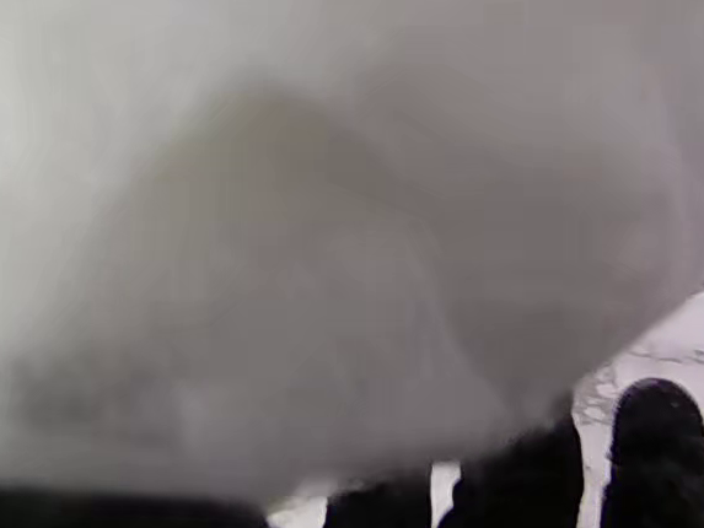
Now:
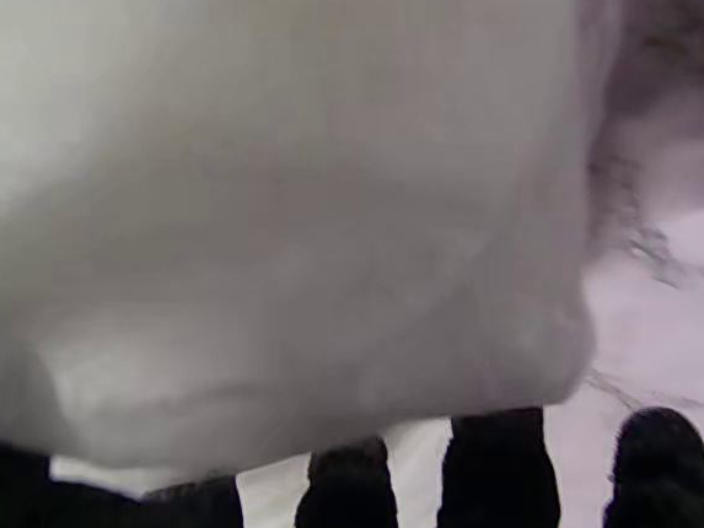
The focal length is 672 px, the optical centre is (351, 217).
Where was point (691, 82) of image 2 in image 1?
out of view
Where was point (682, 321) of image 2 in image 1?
out of view
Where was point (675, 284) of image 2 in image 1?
out of view
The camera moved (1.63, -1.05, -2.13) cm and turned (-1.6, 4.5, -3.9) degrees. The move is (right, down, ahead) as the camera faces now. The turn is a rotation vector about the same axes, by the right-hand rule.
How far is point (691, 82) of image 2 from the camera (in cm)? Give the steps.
In image 1: out of view, so can't triangulate
Estimated depth: about 15.7 cm
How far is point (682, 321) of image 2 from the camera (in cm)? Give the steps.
In image 1: out of view, so can't triangulate
Estimated depth: about 22.5 cm
